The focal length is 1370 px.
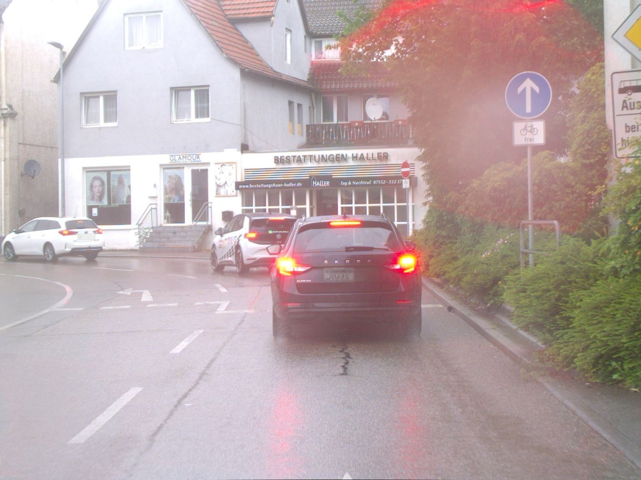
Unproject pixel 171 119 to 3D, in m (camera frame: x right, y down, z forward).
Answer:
(-5.69, -4.60, 52.35)

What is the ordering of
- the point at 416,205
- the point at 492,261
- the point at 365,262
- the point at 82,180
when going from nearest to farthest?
the point at 365,262 < the point at 492,261 < the point at 416,205 < the point at 82,180

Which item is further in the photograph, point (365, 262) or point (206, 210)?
point (206, 210)

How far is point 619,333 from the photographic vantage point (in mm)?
11435

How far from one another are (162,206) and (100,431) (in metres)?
42.9

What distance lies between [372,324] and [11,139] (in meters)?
42.2

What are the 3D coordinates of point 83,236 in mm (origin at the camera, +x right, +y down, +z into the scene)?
(-7683, -103, 44458)

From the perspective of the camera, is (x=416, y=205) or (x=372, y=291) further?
(x=416, y=205)

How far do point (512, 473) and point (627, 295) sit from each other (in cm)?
396

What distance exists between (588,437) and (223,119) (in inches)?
1685

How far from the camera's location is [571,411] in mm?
10611

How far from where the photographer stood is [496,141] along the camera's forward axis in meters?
24.7

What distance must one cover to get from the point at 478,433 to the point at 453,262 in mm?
15436

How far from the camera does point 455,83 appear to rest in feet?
84.9

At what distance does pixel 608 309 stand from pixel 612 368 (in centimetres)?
53

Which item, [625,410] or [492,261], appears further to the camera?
[492,261]

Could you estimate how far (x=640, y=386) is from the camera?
1128cm

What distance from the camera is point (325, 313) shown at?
49.7 feet

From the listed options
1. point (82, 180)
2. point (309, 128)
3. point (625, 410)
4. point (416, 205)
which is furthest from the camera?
point (309, 128)

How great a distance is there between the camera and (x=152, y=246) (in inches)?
2073

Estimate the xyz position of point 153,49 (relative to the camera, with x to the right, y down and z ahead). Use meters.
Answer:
(-6.40, -7.28, 52.59)

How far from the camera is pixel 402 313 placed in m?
15.2

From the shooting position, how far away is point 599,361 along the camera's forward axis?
11558 millimetres
